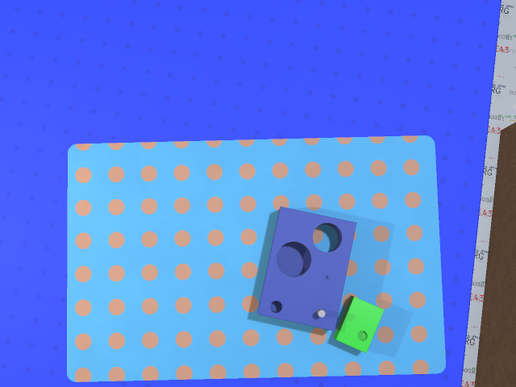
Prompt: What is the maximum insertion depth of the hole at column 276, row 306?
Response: 1 inch.

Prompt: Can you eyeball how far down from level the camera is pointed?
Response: 84°.

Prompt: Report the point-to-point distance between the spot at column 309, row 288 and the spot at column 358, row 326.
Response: 3 inches.

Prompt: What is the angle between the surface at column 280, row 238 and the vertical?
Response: 90°.

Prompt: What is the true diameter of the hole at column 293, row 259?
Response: 2 inches.

